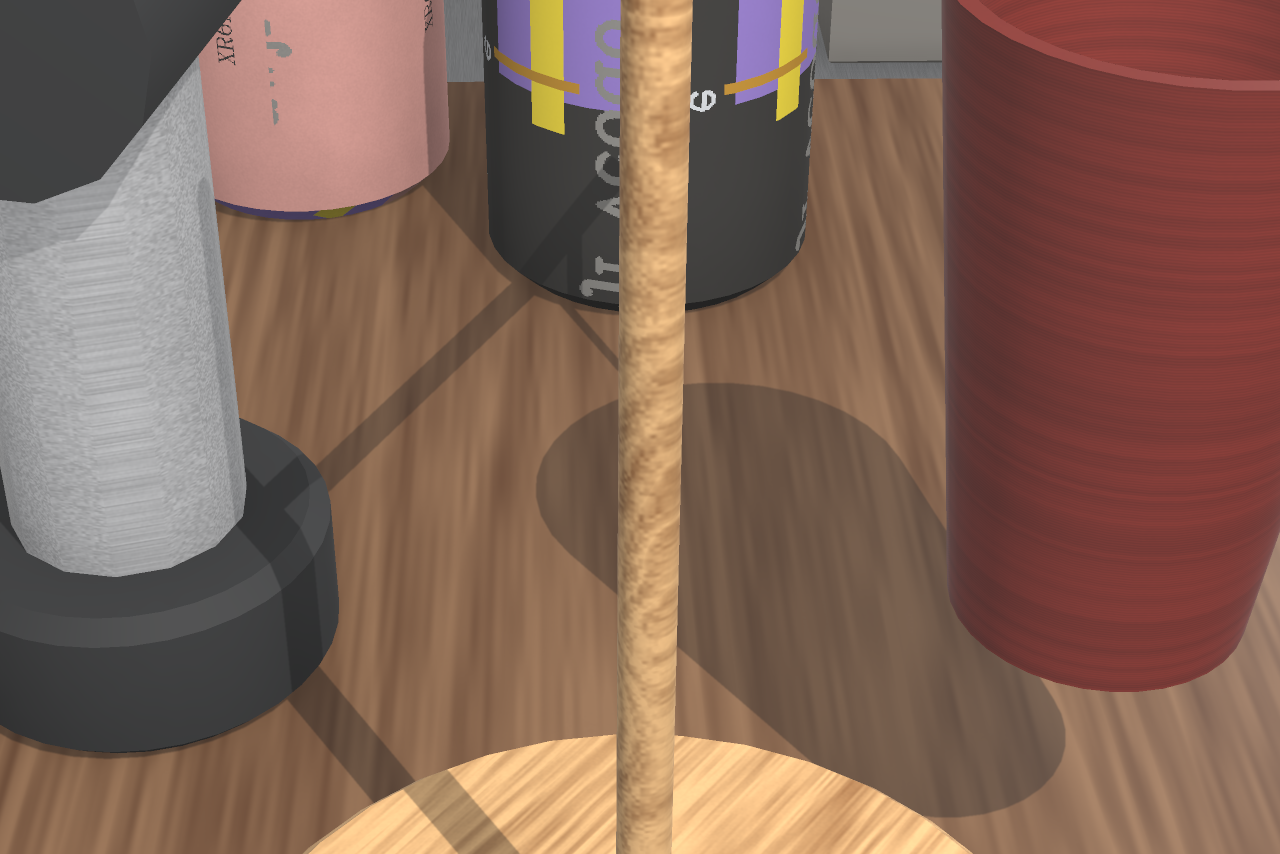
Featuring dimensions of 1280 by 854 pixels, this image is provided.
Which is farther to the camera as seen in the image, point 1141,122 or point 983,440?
point 983,440

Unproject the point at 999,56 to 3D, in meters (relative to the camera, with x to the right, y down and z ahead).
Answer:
(0.050, -0.051, 0.308)

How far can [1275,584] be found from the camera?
19.50 inches

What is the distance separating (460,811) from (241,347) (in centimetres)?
19.6

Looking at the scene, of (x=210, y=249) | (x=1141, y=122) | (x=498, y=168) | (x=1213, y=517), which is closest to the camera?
(x=1141, y=122)

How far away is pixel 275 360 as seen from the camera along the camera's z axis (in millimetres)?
567

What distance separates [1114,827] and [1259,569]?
8.9cm

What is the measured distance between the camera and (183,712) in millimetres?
439

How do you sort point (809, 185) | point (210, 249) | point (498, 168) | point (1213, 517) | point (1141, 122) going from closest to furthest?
1. point (1141, 122)
2. point (1213, 517)
3. point (210, 249)
4. point (498, 168)
5. point (809, 185)

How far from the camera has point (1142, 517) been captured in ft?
1.119

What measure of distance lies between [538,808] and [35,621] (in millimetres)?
104

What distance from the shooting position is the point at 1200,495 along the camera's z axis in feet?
1.111

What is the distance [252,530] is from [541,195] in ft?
0.511

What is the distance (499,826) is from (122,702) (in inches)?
3.20

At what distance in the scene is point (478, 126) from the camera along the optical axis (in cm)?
67.7

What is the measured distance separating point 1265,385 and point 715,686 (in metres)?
0.169

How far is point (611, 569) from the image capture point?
0.497 metres

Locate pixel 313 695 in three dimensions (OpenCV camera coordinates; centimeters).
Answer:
(-6.8, 5.6, 46.2)

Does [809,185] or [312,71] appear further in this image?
[809,185]

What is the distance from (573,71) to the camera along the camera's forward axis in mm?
547

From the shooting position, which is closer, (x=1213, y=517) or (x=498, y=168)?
(x=1213, y=517)

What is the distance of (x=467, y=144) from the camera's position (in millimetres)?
667

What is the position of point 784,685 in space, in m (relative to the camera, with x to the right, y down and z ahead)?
(0.030, 0.054, 0.466)
